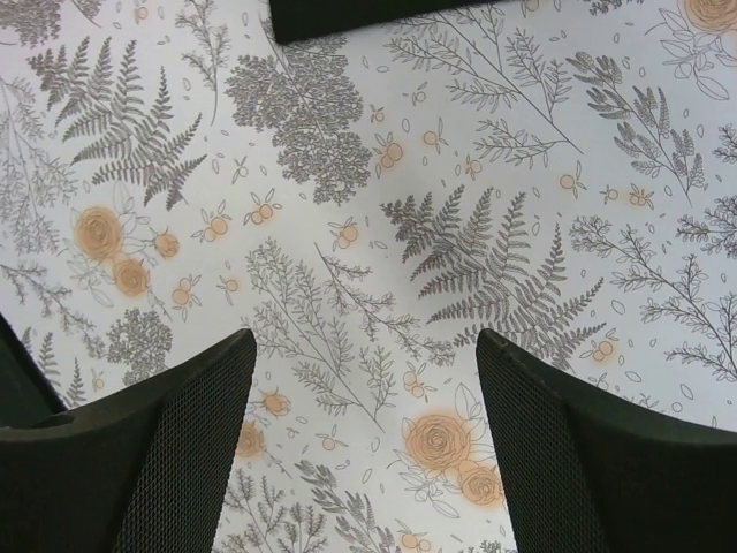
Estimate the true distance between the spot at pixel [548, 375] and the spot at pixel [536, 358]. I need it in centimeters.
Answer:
About 0.9 centimeters.
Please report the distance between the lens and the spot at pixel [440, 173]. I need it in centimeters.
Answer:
Maybe 28.7 centimeters.
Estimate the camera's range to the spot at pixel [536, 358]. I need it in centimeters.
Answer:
Close to 11.2 centimeters.
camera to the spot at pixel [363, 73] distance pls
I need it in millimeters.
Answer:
Around 289 millimeters.
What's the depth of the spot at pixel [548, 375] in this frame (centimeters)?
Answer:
The spot at pixel [548, 375] sits about 10.4 centimeters away.
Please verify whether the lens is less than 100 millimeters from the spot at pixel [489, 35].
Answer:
No
